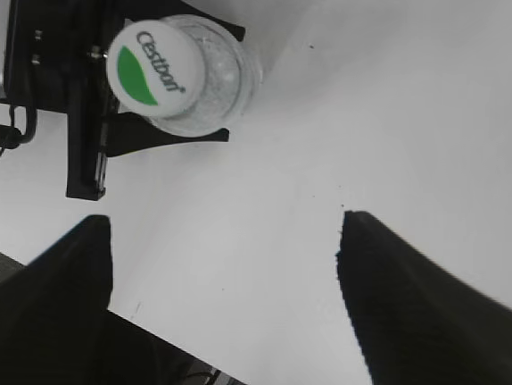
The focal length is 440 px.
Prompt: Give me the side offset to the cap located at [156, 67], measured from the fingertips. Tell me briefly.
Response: About 22 millimetres left.

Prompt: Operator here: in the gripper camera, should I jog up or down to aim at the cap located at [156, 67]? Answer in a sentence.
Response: The answer is up.

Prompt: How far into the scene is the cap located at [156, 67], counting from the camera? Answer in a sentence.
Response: I'd estimate 143 millimetres.

